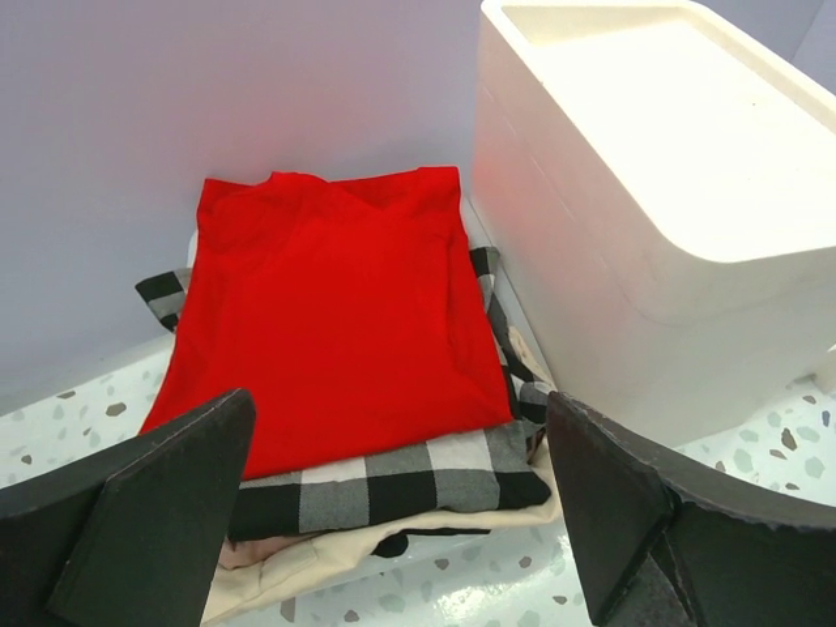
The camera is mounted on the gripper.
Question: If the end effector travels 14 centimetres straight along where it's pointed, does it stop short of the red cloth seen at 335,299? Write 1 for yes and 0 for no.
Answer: 1

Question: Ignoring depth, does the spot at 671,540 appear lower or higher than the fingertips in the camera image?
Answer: lower

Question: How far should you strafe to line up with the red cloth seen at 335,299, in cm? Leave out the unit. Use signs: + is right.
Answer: -6.5

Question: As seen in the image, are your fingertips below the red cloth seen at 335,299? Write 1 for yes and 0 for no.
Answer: 1

